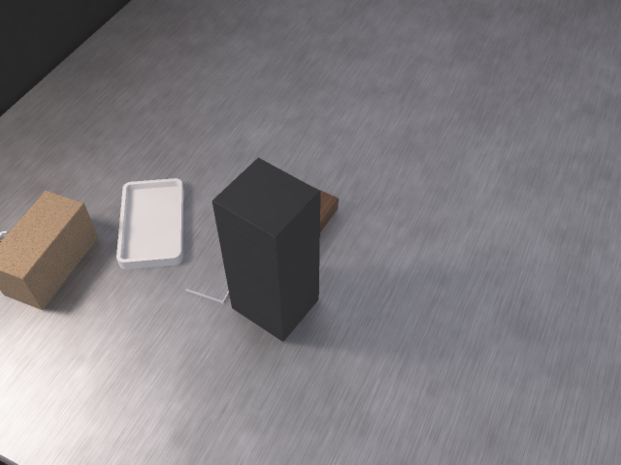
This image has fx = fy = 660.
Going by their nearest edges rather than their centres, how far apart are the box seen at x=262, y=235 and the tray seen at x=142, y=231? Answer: roughly 92 mm
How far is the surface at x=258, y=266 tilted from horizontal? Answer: roughly 90°
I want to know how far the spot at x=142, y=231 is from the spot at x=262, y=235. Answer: roughly 283 mm
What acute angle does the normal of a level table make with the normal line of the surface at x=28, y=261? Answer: roughly 1°
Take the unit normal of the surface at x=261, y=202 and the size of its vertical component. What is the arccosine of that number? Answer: roughly 0°
